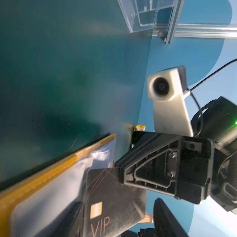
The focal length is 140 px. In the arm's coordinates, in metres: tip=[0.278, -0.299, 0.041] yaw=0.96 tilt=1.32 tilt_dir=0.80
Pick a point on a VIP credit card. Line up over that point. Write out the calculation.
VIP credit card: pixel (110, 204)
Going straight down, the gripper lands at: (83, 198)
Offset right in the image ≈ 0.010 m
Offset up in the image ≈ -0.020 m
Image right, in the arm's axes = (cos(yaw), sin(yaw)) = (cos(0.96), sin(0.96)) = (0.574, 0.819)
Image up, in the arm's axes = (-sin(yaw), cos(yaw)) = (-0.819, 0.574)
Move = offset right · image right + offset up · image up = 0.010 · (0.574, 0.819) + (-0.020) · (-0.819, 0.574) = (0.022, -0.003) m
New position = tip + move = (0.278, -0.299) + (0.022, -0.003) = (0.300, -0.302) m
Length of the move = √(0.022² + (-0.003)²) = 0.022 m
Already lined up (within 0.02 m)? 0.022 ≥ 0.02, so no
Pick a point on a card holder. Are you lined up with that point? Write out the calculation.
Card holder: pixel (35, 183)
Going straight down, the gripper lands at: (83, 198)
Offset right in the image ≈ -0.021 m
Offset up in the image ≈ 0.044 m
Image right, in the arm's axes = (cos(yaw), sin(yaw)) = (cos(0.96), sin(0.96)) = (0.574, 0.819)
Image up, in the arm's axes = (-sin(yaw), cos(yaw)) = (-0.819, 0.574)
Move = offset right · image right + offset up · image up = -0.021 · (0.574, 0.819) + 0.044 · (-0.819, 0.574) = (-0.048, 0.008) m
New position = tip + move = (0.278, -0.299) + (-0.048, 0.008) = (0.230, -0.291) m
Length of the move = √((-0.048)² + 0.008²) = 0.049 m
Lined up (within 0.02 m)? 0.049 ≥ 0.02, so no
